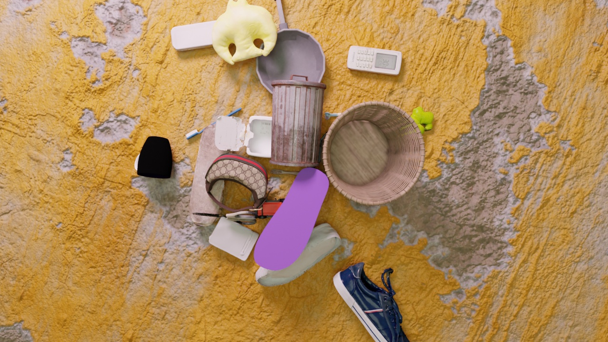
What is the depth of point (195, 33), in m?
1.119
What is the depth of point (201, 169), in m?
1.111
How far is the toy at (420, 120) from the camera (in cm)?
112.1
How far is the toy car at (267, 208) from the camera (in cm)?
114.0
